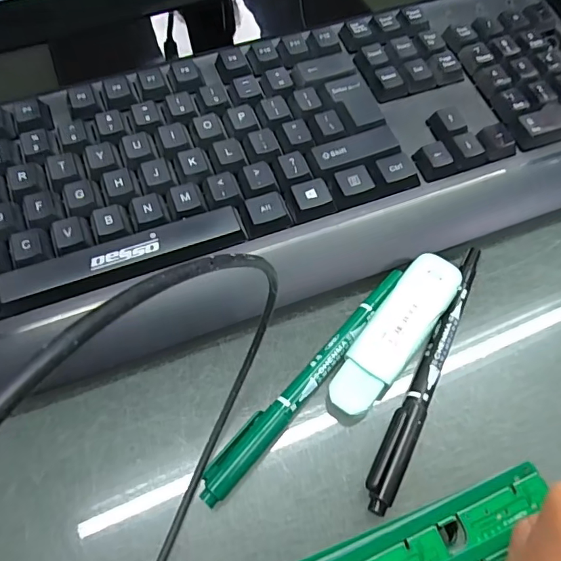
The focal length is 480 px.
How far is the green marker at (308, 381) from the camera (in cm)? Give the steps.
Edge pixels: (401, 276), (200, 499)
Physical size across the line of sight: about 13.6 cm
Apparent size = sqrt((401 - 200)^2 + (499 - 276)^2) = 300 px
Distance from the camera = focal length * physical size / apparent size = 480 * 13.6 / 300 = 21.8 cm
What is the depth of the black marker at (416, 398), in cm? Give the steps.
Edge pixels: (476, 248), (372, 511)
Physical size across the line of sight: about 13.1 cm
Apparent size = sqrt((476 - 372)^2 + (511 - 248)^2) = 283 px
Distance from the camera = focal length * physical size / apparent size = 480 * 13.1 / 283 = 22.2 cm
